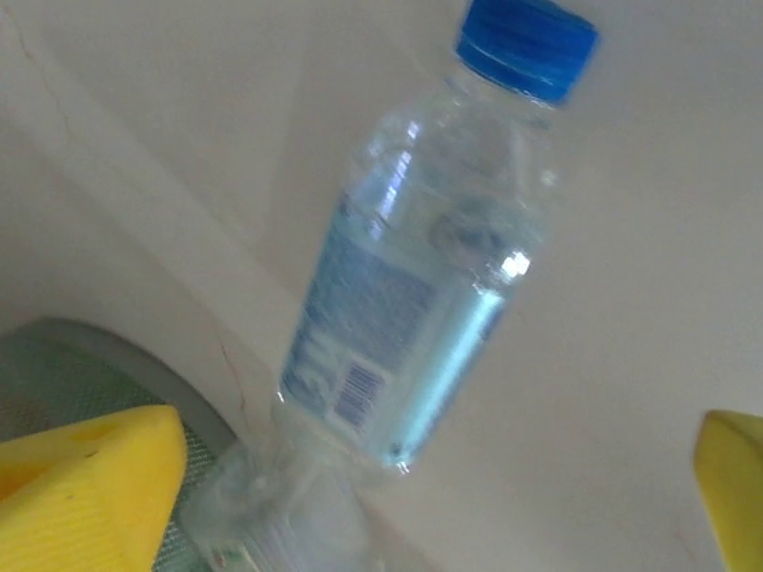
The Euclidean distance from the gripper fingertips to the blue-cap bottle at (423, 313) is 0.049 metres.
